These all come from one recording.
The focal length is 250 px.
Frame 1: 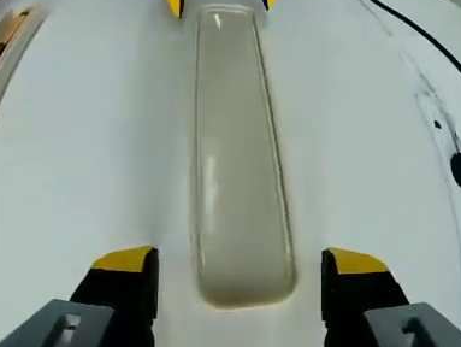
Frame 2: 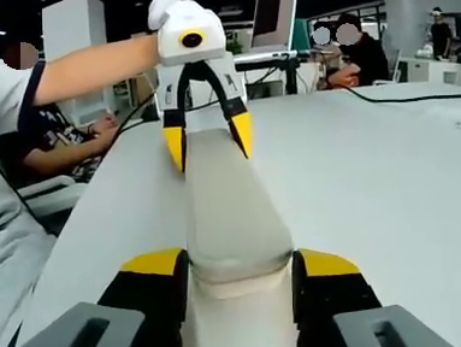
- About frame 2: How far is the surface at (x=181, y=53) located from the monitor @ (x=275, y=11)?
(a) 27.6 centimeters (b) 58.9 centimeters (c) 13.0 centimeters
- (b)
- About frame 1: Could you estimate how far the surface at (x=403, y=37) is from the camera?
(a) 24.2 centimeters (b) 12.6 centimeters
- (a)
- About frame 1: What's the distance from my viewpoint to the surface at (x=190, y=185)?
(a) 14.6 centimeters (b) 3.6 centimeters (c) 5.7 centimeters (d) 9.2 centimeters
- (a)
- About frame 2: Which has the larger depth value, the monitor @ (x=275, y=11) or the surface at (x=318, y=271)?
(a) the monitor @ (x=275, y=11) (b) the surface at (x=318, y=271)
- (a)
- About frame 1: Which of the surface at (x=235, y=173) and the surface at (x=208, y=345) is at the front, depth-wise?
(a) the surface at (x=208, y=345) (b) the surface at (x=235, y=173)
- (a)
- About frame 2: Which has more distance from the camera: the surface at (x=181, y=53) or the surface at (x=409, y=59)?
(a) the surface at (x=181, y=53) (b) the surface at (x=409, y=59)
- (b)
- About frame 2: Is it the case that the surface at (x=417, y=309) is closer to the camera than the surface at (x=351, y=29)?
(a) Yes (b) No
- (a)
